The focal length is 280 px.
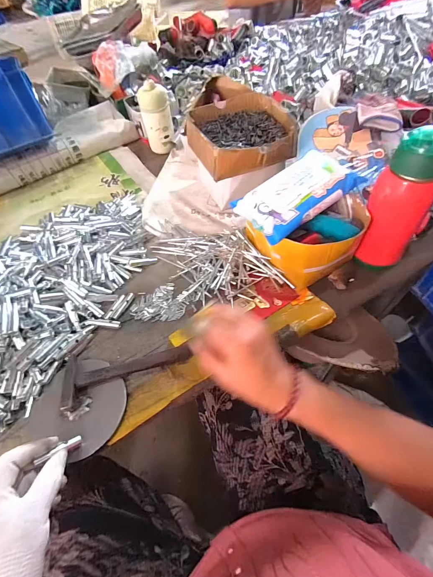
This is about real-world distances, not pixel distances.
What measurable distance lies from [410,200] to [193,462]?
884 mm

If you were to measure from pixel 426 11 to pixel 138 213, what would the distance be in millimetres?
935

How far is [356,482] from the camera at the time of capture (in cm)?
45.8

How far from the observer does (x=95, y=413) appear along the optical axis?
14.50 inches

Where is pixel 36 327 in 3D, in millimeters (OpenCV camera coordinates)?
(-273, 59, 417)

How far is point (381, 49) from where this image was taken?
24.82 inches

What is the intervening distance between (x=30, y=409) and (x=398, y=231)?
58.1cm

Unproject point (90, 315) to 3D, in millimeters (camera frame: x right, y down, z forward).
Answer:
(-208, 44, 453)

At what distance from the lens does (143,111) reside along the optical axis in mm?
634

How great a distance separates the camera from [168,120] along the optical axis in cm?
65.8

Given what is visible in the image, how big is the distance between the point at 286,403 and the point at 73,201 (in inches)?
24.03

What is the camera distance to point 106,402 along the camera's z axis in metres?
0.373

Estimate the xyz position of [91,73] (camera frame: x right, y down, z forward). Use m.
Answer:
(-0.400, -0.686, 0.872)

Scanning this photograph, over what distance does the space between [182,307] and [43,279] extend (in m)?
0.239

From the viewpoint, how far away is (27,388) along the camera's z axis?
0.382m

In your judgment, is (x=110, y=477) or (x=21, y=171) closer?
(x=110, y=477)

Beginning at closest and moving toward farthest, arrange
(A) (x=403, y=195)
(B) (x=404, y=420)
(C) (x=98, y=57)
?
(B) (x=404, y=420)
(A) (x=403, y=195)
(C) (x=98, y=57)

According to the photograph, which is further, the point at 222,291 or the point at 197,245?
the point at 197,245

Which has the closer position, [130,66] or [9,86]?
[9,86]

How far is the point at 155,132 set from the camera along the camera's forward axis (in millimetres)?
665

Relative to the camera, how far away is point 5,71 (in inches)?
20.97

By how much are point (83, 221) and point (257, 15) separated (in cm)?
153.0

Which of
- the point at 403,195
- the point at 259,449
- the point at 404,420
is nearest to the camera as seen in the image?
the point at 404,420
